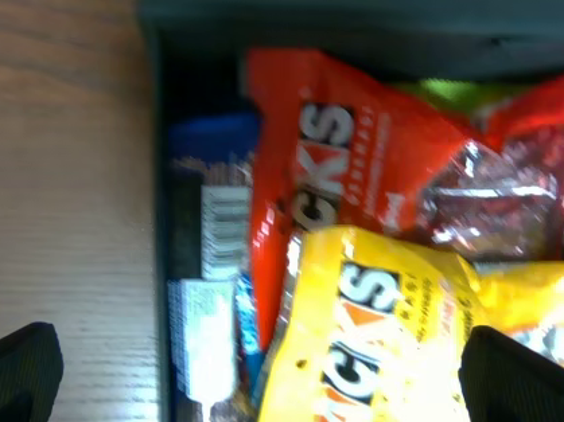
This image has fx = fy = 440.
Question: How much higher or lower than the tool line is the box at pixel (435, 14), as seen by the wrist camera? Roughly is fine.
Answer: up 62 mm

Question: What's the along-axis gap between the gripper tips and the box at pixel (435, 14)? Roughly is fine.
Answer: about 87 mm

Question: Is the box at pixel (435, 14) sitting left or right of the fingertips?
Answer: right

